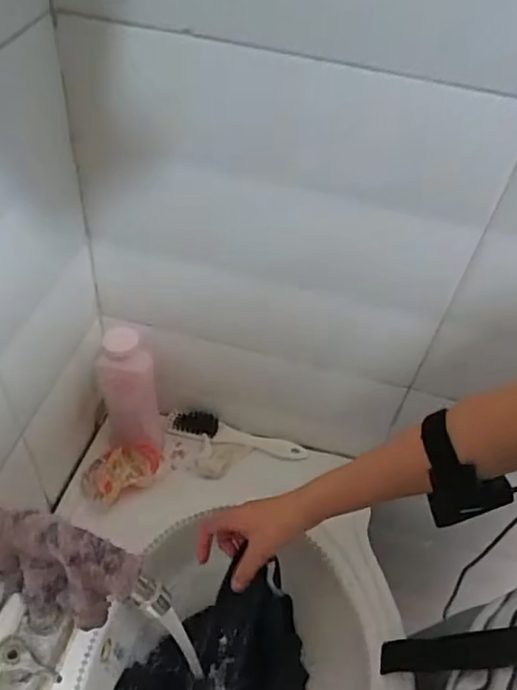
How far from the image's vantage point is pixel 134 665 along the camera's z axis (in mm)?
636

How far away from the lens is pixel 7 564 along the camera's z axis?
0.435 m

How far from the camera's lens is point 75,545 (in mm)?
377

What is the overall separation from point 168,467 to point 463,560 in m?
0.549

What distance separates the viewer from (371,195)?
0.517m

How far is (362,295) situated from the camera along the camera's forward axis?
589mm

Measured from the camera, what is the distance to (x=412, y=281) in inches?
22.26

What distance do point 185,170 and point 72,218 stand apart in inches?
4.52

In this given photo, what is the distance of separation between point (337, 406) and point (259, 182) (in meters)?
0.292

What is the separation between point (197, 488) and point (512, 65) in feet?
1.752

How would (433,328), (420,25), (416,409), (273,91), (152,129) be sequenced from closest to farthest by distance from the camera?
1. (420,25)
2. (273,91)
3. (152,129)
4. (433,328)
5. (416,409)

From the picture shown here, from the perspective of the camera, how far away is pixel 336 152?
1.636 ft

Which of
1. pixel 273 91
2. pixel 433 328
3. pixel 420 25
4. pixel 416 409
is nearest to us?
pixel 420 25

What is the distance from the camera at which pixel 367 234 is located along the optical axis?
543 millimetres

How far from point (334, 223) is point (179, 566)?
440 millimetres

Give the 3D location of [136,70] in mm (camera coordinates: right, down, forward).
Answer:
(-99, -216, 501)

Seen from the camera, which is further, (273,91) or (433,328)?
(433,328)

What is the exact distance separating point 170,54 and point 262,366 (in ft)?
1.104

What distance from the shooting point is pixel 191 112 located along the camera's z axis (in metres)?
0.520

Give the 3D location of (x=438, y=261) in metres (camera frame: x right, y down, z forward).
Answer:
(0.161, -0.071, 0.543)

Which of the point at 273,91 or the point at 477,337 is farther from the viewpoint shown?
the point at 477,337

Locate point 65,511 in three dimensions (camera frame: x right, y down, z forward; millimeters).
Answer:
(-234, 202, 667)

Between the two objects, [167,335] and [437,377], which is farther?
[167,335]
